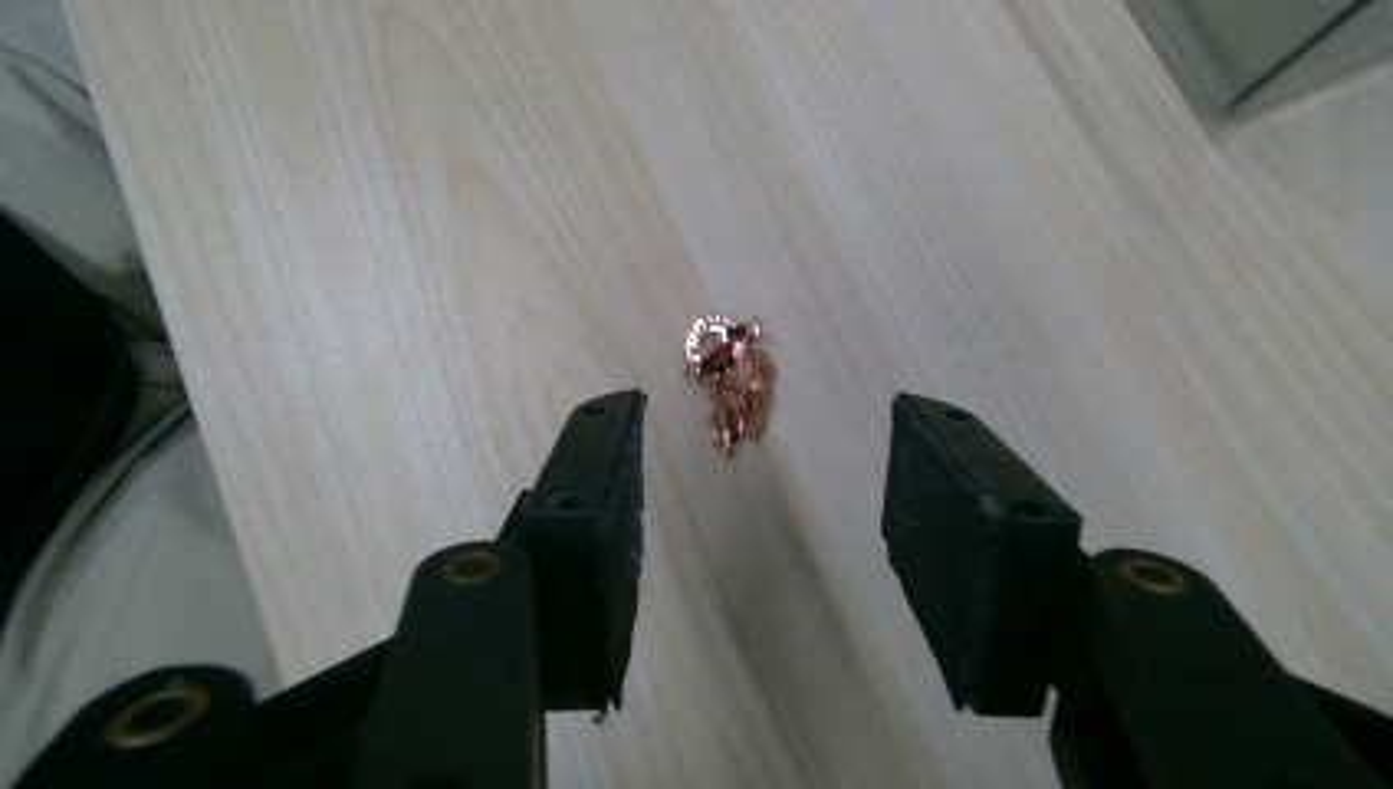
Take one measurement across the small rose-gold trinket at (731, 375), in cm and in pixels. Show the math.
True size ~ 2.6 cm
Edges: (715, 316), (749, 440)
Size in pixels = sqrt((749 - 715)**2 + (440 - 316)**2) = 129 px
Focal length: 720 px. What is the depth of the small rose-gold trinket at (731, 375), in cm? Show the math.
Distance = focal length * true size / size in pixels = 720 * 2.6 / 129 = 14.5 cm
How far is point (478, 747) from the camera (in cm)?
4.9
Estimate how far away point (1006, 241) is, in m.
0.15
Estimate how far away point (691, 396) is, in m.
0.14
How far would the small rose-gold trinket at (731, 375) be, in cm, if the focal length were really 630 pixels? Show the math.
Distance = focal length * true size / size in pixels = 630 * 2.6 / 129 = 12.7 cm
